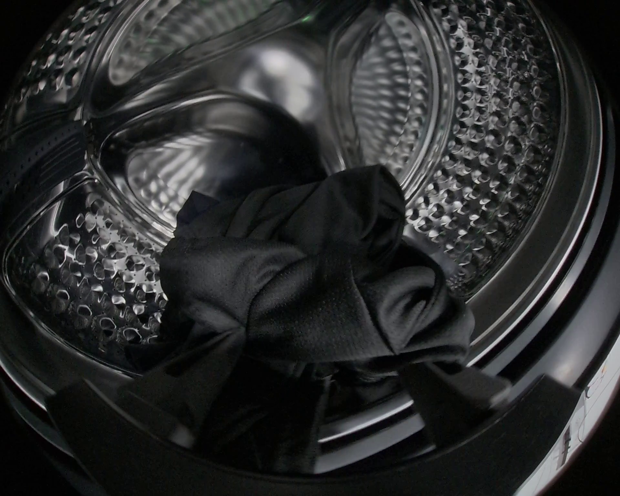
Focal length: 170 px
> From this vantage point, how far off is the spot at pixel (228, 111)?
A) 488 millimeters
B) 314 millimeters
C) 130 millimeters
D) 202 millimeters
C) 130 millimeters
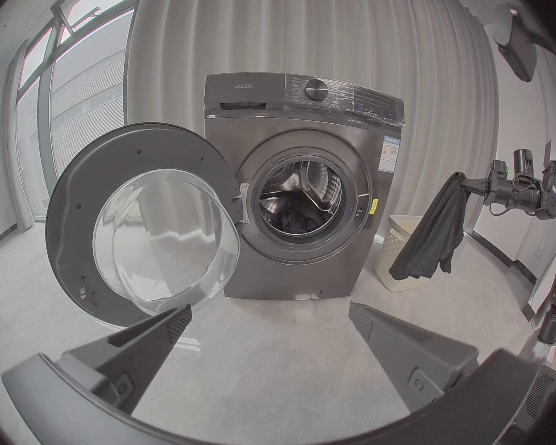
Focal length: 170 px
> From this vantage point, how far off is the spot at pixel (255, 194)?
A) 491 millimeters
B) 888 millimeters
A) 491 millimeters
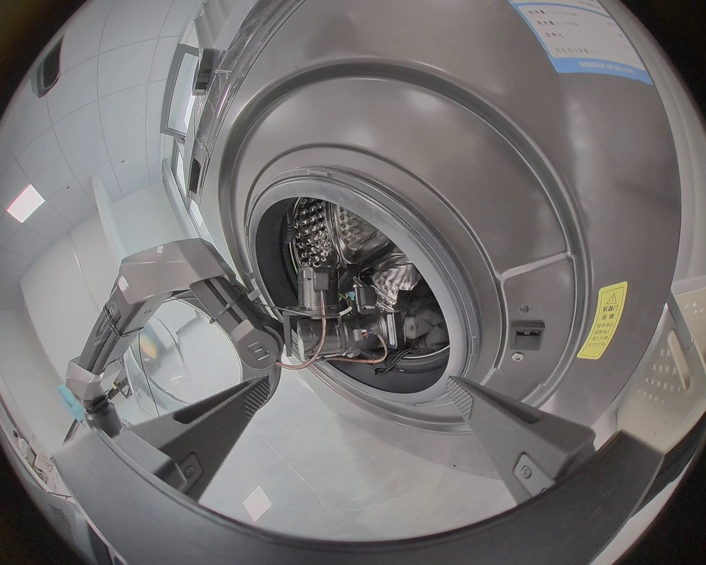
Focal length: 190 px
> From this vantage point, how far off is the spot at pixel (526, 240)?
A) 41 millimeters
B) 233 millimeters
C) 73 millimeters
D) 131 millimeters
C) 73 millimeters
